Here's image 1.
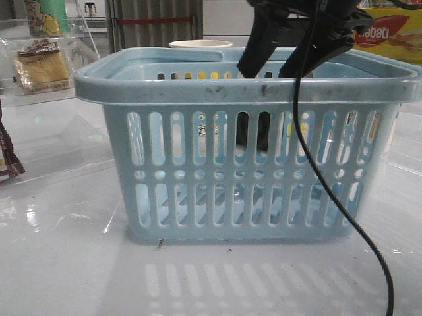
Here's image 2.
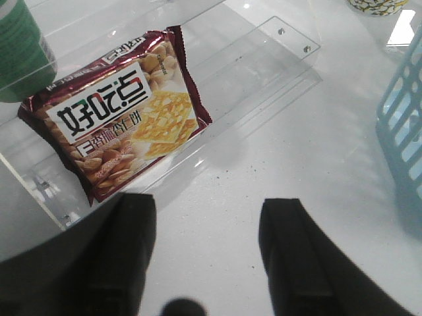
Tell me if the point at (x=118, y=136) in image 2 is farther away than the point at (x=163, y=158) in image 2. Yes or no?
no
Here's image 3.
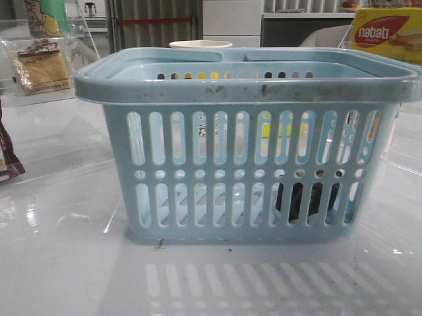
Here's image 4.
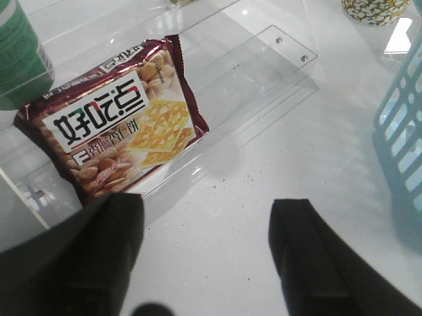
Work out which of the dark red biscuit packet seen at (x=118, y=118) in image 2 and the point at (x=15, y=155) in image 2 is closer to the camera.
the dark red biscuit packet seen at (x=118, y=118) in image 2
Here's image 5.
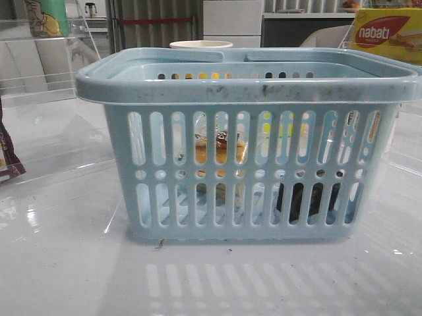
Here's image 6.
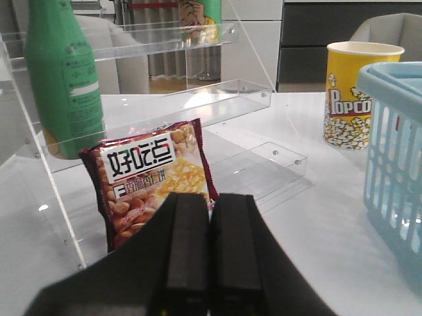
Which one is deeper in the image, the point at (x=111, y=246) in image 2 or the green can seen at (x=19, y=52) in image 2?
the green can seen at (x=19, y=52) in image 2
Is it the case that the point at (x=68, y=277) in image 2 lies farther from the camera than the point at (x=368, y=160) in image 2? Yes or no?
no
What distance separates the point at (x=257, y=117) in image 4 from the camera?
~39.3 cm
